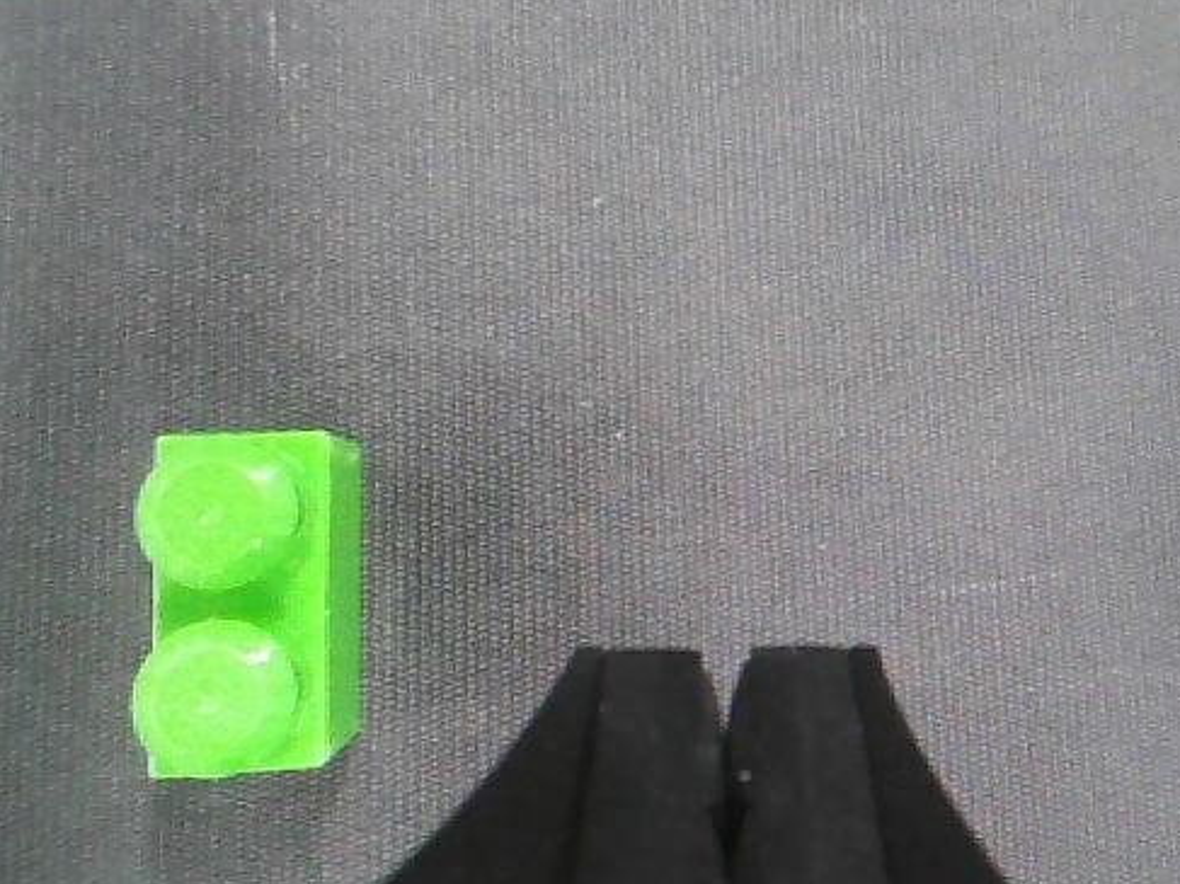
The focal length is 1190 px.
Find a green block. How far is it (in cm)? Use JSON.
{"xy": [250, 514], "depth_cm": 21.1}
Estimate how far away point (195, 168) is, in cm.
26.0
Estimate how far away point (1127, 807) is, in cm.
26.2
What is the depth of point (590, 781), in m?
0.09
